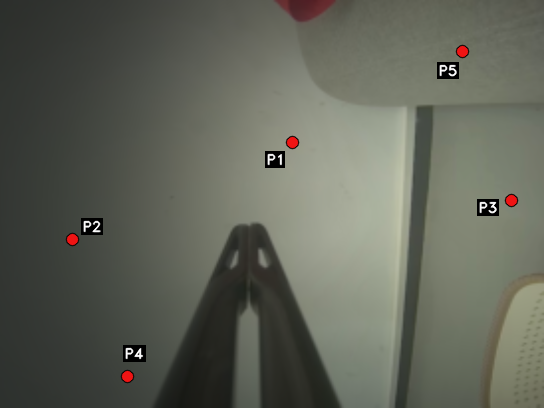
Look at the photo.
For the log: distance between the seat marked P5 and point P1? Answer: Approx. 15.8 inches.
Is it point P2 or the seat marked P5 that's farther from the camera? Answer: Point P2.
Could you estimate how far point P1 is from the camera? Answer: Approx. 22.5 inches.
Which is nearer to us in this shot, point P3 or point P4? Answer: Point P3.
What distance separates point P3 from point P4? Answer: Approx. 36.3 inches.
